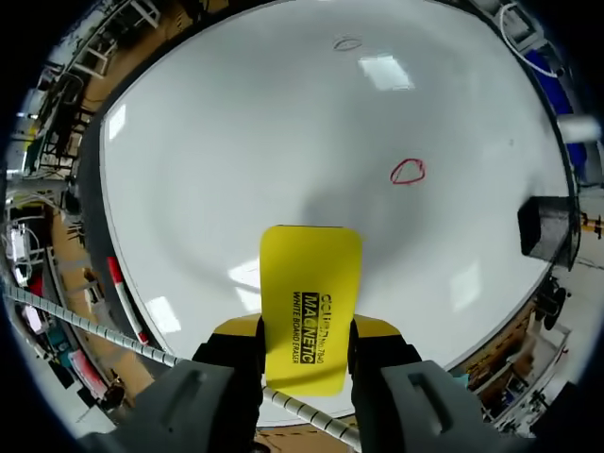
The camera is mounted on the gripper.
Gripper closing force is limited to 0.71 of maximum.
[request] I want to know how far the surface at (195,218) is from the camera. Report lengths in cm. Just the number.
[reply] 16.7
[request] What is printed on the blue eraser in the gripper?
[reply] The eraser is yellow; it reads "MAGNETIC WHITE BOARD ERASER".
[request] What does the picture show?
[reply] A gripper holds an eraser above a whiteboard with a few small drawn marks, in a cluttered room.
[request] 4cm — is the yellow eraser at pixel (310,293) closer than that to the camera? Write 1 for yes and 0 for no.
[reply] 0
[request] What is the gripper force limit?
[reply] 0.71 of maximum
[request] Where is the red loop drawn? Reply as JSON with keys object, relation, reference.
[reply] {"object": "red loop", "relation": "on", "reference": "whiteboard"}
